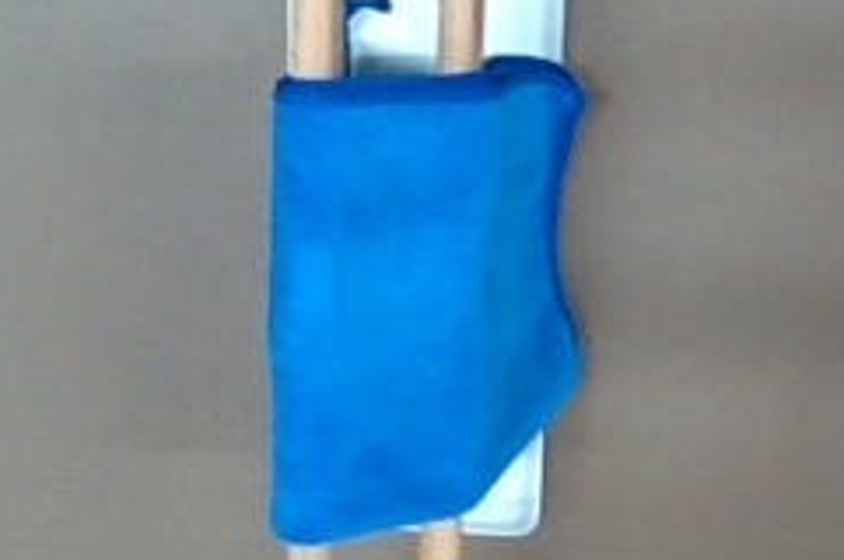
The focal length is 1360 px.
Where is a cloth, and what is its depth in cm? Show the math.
Location: (422, 323)
Endpoints: (427, 78), (427, 519)
Size in pixels = 519 - 78 = 441 px
Physical size ≈ 14.8 cm
Distance = focal length × physical size / size in pixels = 1360 × 14.8 / 441 = 45.6 cm
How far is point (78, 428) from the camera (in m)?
0.571
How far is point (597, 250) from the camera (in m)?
0.557
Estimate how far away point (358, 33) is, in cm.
52.8
